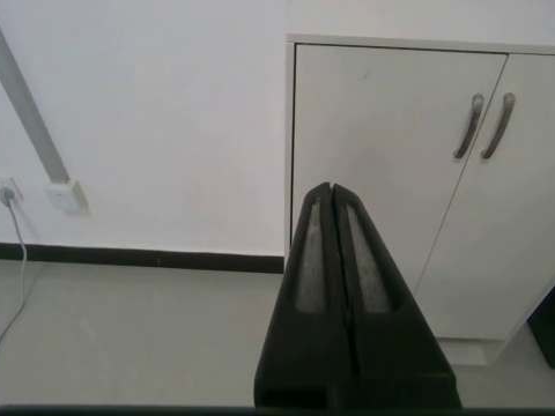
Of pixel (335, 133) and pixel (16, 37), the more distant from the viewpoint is pixel (16, 37).
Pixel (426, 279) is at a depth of 0.59 meters.
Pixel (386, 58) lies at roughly 0.37 meters from the camera.
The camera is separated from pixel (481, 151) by 0.43 meters.
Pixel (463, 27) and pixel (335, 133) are 0.17 meters apart.
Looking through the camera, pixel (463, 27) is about 0.38 meters away.
